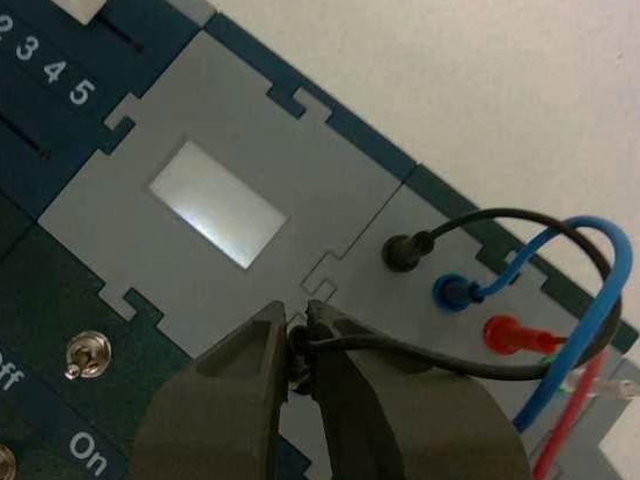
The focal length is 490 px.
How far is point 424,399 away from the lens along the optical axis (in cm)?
8.2

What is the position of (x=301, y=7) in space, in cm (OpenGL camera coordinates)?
(-1.1, 13.5, -28.3)

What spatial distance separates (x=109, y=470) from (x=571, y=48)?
12.25 inches

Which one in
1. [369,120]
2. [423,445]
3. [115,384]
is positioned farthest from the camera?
[369,120]

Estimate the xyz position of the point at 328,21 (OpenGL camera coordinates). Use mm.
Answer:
(4, 126, -283)

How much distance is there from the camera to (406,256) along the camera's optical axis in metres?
0.173

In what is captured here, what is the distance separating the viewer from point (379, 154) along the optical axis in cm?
18.7

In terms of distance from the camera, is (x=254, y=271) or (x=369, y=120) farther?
(x=369, y=120)

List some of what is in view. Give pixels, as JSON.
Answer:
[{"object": "thin black plastic-plugged wire", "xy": [508, 213]}]

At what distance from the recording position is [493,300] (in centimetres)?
18.4

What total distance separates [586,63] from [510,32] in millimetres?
44

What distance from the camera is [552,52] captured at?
0.288 meters

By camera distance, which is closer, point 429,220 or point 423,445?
point 423,445

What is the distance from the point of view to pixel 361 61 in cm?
28.1

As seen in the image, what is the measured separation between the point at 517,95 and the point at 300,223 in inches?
6.74

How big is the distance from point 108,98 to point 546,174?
0.746 feet

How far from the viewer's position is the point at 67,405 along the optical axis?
0.171m

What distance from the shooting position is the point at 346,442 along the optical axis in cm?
10.9
